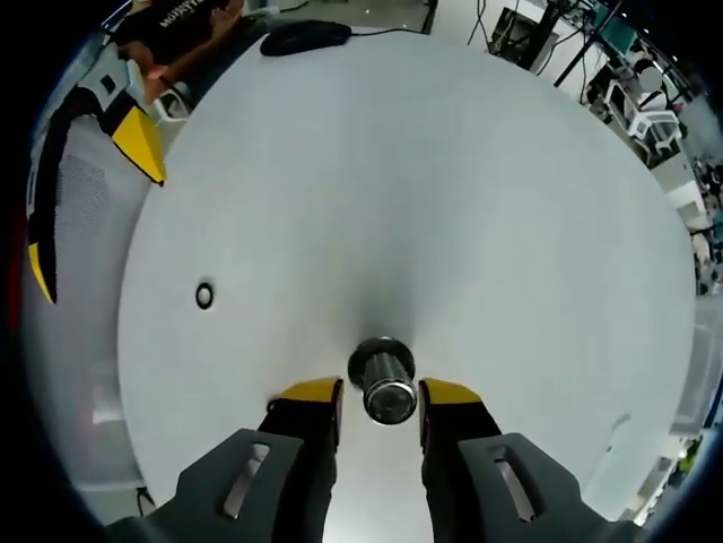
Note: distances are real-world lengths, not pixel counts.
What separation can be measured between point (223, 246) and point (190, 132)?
160mm

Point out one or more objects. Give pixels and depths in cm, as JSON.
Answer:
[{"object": "upright bolt", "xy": [384, 381], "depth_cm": 8.0}]

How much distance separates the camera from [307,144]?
160mm

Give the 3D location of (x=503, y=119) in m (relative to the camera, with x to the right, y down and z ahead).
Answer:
(0.127, -0.150, 0.166)

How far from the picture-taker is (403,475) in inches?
4.98

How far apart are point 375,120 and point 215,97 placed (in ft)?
0.665

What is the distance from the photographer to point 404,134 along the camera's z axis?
0.161 m

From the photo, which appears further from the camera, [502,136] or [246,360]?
[502,136]

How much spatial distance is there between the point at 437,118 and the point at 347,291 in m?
0.159

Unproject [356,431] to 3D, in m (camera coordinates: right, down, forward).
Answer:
(-0.009, 0.100, 0.132)

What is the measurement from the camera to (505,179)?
157 millimetres

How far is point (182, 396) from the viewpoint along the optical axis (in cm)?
13.3

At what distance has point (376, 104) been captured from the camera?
0.545 feet

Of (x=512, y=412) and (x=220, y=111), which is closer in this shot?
(x=512, y=412)

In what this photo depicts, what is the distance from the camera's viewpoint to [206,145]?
16.4 cm

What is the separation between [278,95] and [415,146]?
0.144 m

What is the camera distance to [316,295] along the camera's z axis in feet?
0.474
